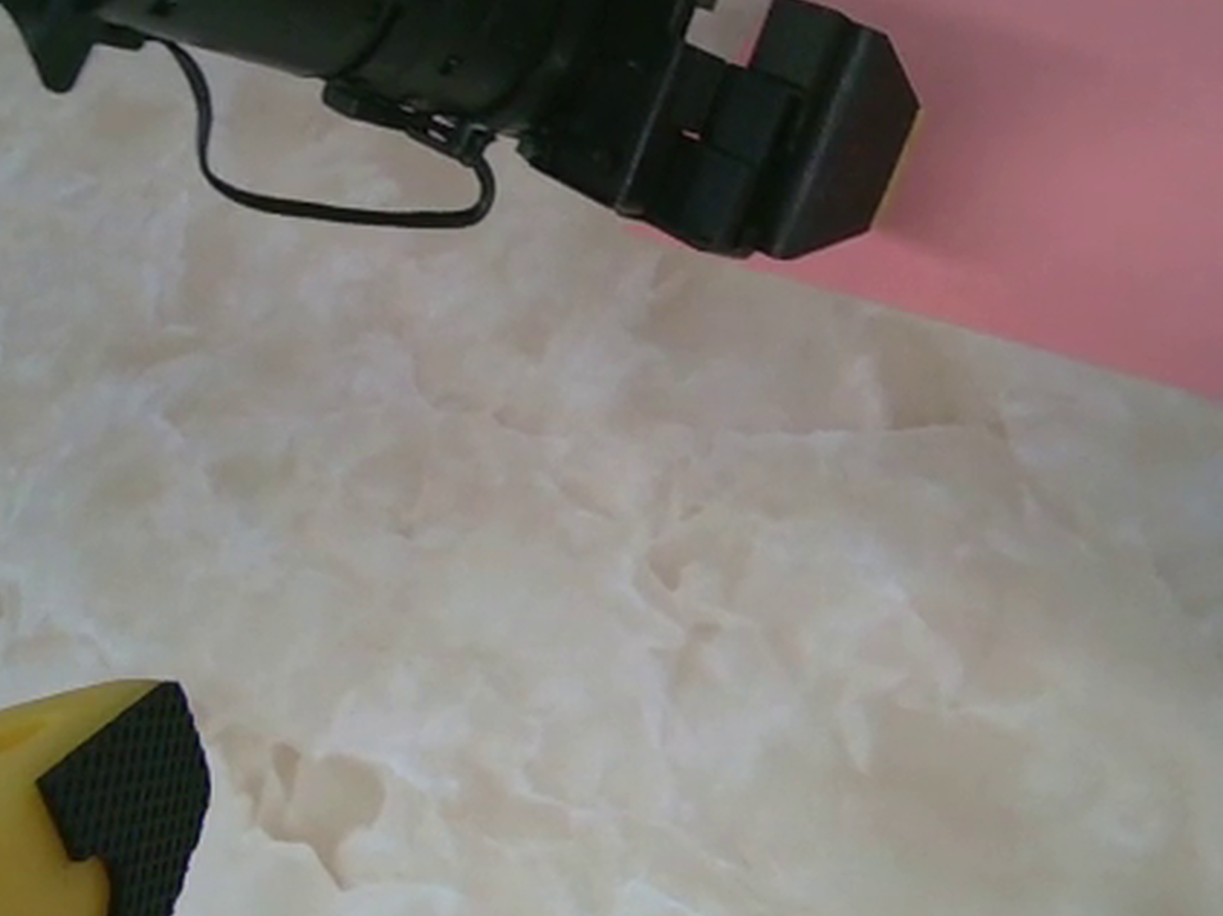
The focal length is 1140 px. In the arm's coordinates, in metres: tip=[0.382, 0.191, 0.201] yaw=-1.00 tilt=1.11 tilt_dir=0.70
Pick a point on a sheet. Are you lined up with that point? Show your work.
Sheet: pixel (1120, 122)
Spot straight below the gripper: below the picture
Gap right in the picture: about 0.075 m
Gap up in the picture: about 0.233 m
Picture right, in the arm's axes = (cos(yaw), sin(yaw)) = (cos(-1.00), sin(-1.00)) = (0.540, -0.841)
Picture up, in the arm's axes = (-sin(yaw), cos(yaw)) = (0.841, 0.540)
Move = gap right * picture right + gap up * picture up = 0.075 * (0.540, -0.841) + 0.233 * (0.841, 0.540) = (0.236, 0.063) m
Target = tip + move = (0.382, 0.191) + (0.236, 0.063) = (0.618, 0.254) m
Length of the move = sqrt(0.236^2 + 0.063^2) = 0.244 m
Lined up (within 0.02 m)? 0.244 >= 0.02, so no
